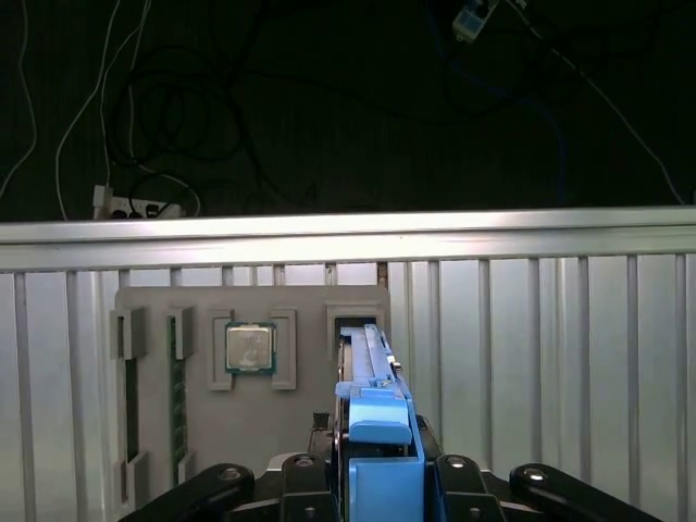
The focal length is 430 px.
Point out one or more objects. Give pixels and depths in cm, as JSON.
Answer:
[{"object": "grey holder tray", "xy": [249, 436], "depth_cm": 32.6}, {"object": "disk", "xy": [368, 364], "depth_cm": 17.5}, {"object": "ribbed metal table", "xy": [545, 358], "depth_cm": 34.1}, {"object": "processor chip", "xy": [249, 349], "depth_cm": 31.4}]

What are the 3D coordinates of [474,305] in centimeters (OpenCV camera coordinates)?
(10.0, 3.0, 33.8)

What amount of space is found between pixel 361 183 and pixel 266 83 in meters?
0.373

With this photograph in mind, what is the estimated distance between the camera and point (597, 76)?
1181 mm

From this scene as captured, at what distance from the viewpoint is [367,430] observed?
0.389 feet

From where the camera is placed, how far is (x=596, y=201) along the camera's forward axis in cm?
119.6

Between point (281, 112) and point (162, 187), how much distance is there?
0.381 metres

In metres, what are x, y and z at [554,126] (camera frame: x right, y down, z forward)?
(0.572, -0.389, 1.186)

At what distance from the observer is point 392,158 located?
3.860 ft

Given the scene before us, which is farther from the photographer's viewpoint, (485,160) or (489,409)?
(485,160)

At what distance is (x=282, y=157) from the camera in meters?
1.168

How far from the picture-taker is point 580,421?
1.124 ft

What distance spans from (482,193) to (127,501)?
3.589ft

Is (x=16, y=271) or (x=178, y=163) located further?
(x=178, y=163)

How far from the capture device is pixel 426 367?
13.30 inches

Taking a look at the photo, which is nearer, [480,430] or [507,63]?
[480,430]

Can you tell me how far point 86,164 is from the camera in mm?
1157

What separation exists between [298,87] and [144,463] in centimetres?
105.8
